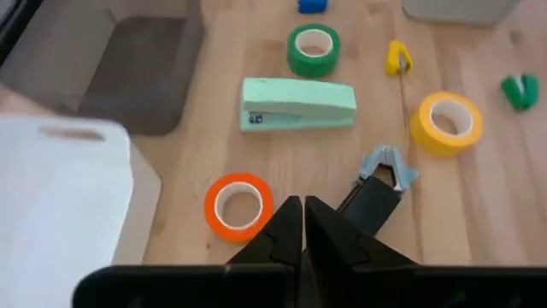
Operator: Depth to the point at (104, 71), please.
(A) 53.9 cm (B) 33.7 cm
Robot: (B) 33.7 cm
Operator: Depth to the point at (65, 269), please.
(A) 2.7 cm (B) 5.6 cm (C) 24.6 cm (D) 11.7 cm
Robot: (C) 24.6 cm
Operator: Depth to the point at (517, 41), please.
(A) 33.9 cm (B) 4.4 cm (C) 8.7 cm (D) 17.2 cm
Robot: (A) 33.9 cm
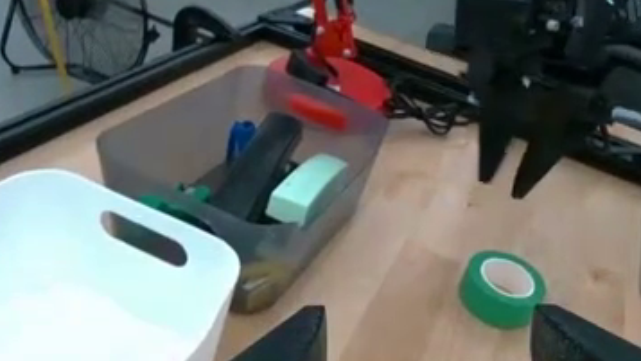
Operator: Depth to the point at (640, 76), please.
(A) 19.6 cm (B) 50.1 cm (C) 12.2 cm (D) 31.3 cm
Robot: (D) 31.3 cm
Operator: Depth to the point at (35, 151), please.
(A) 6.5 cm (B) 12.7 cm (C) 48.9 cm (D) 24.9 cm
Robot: (C) 48.9 cm
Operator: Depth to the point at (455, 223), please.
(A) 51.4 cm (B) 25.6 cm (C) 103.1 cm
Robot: (A) 51.4 cm
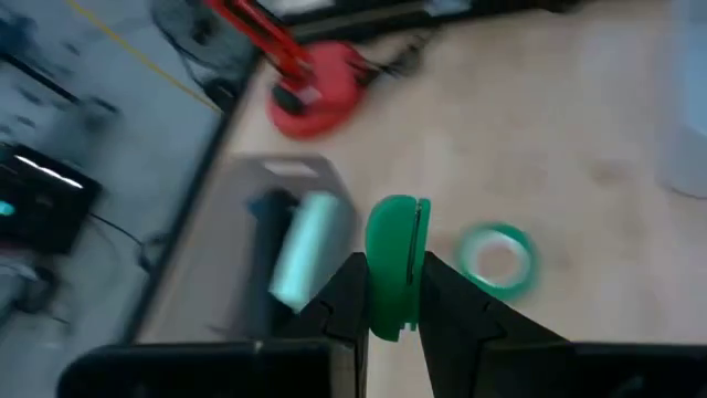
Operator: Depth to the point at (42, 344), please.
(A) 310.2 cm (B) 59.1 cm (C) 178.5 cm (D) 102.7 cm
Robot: (C) 178.5 cm
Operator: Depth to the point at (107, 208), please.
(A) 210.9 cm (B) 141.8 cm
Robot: (A) 210.9 cm
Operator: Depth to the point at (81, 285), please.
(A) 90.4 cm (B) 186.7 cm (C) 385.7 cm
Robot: (B) 186.7 cm
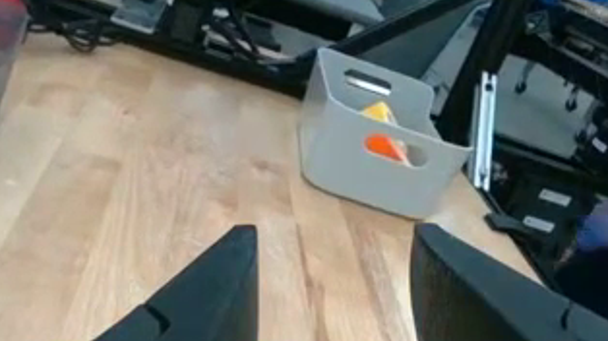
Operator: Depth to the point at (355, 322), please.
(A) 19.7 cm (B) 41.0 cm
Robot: (B) 41.0 cm
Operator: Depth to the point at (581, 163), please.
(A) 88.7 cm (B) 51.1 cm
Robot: (A) 88.7 cm
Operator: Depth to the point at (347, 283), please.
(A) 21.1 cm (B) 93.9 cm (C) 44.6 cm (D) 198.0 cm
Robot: (C) 44.6 cm
